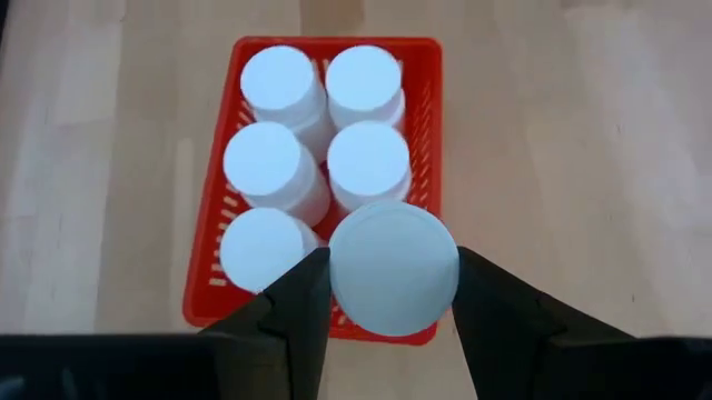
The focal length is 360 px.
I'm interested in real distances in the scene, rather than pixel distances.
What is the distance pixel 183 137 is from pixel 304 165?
137 millimetres

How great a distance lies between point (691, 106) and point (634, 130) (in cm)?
3.9

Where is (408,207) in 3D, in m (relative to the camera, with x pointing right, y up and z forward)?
(0.014, -0.001, 0.104)

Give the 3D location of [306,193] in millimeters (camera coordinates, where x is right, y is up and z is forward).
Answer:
(-26, 5, 178)

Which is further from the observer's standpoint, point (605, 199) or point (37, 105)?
point (37, 105)

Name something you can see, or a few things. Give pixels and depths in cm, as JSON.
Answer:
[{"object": "sixth bottle", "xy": [392, 267], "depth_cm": 10.1}]

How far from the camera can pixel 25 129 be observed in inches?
10.56

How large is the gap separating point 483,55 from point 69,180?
1.000 feet

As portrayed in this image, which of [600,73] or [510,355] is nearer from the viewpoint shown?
[510,355]

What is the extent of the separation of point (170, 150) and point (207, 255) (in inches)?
4.60

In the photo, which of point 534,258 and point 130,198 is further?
point 130,198

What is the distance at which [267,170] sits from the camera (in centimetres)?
16.2

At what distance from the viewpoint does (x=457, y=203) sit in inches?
8.76

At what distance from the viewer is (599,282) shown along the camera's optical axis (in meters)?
0.203

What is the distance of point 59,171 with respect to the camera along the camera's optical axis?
256 millimetres

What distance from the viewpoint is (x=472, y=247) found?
215mm

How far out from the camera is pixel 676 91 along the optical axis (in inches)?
8.94

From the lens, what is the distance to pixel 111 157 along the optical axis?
255mm
